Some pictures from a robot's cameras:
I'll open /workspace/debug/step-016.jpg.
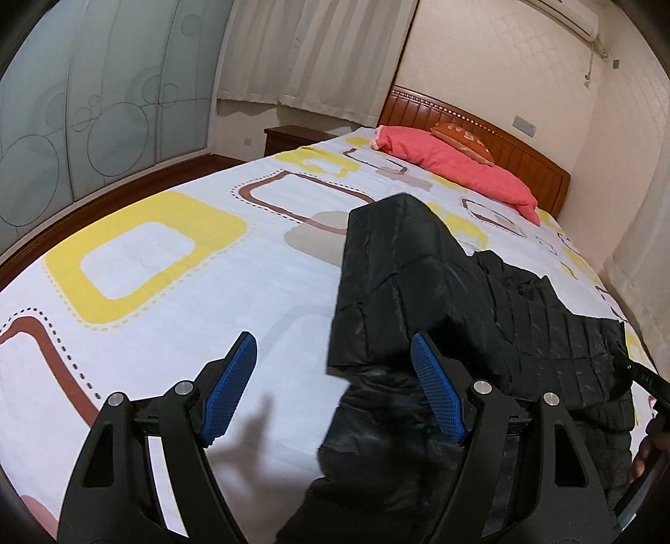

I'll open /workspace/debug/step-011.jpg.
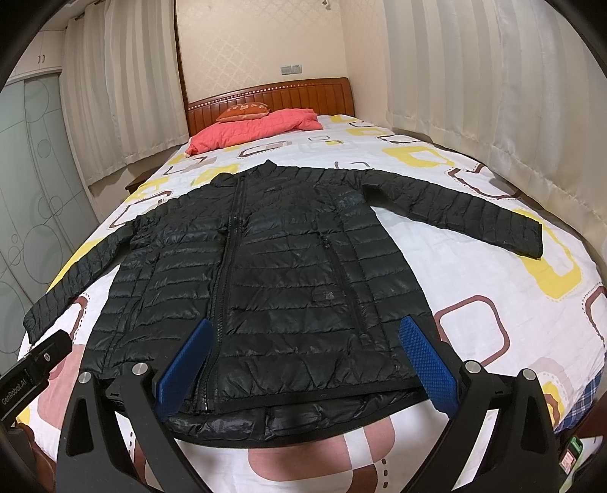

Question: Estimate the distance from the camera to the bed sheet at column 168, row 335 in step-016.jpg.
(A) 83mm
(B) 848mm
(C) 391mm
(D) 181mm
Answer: (D) 181mm

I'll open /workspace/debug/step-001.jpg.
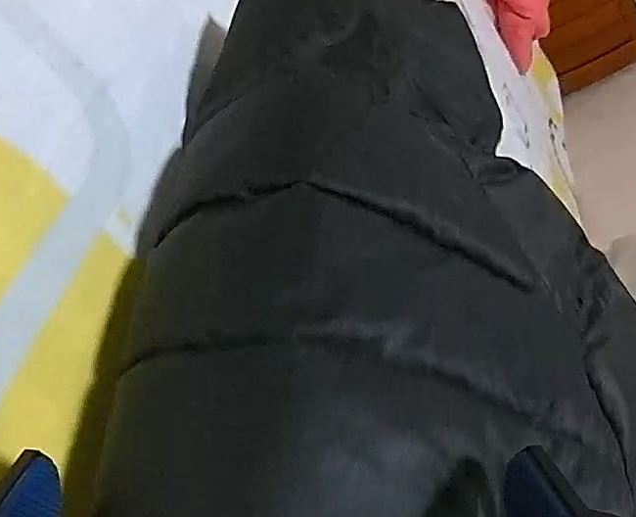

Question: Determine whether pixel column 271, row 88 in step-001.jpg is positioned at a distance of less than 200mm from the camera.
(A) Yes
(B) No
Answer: (A) Yes

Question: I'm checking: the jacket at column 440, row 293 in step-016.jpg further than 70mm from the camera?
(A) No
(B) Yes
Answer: (B) Yes

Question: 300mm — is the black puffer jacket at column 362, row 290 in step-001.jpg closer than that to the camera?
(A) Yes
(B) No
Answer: (A) Yes

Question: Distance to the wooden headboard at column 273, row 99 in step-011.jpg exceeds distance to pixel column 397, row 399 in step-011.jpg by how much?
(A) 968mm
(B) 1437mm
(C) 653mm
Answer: (B) 1437mm

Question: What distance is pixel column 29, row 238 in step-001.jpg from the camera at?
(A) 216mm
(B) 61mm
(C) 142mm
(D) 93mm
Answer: (C) 142mm

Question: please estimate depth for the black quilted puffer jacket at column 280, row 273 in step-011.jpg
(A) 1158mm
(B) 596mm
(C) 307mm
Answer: (C) 307mm

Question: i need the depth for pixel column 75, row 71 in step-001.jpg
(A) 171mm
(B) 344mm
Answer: (A) 171mm

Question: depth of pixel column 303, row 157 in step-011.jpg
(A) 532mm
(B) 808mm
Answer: (B) 808mm

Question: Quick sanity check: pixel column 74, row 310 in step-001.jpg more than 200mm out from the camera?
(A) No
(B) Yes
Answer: (A) No

